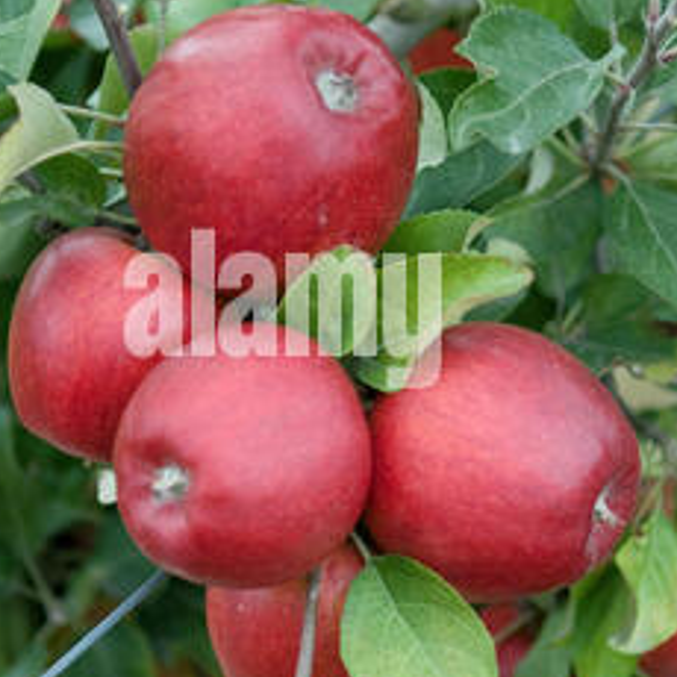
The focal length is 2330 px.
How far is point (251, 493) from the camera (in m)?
0.58
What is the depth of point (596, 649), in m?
0.75
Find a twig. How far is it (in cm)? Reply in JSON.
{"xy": [649, 57], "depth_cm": 65.7}
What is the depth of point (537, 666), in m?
0.77
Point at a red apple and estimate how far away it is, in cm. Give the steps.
Pixel: (272, 136)
Opposite edges: (125, 166), (416, 107)
Apparent size = √((416 − 125)² + (166 − 107)²) = 297 px
Real size ≈ 7.7 cm
Distance from the camera = focal length × real size ÷ apparent size = 2330 × 7.7 ÷ 297 = 60.4 cm
